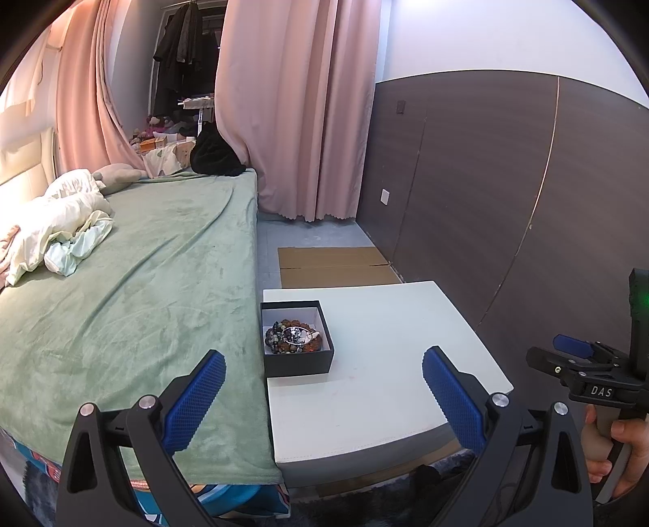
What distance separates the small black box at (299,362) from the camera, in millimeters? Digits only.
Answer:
356
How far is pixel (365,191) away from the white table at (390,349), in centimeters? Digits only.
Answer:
161.3
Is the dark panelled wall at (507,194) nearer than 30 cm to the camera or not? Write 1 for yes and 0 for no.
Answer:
0
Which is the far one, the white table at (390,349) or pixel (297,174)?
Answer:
pixel (297,174)
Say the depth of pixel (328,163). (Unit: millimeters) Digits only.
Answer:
1660
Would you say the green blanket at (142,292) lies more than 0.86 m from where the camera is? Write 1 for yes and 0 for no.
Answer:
0
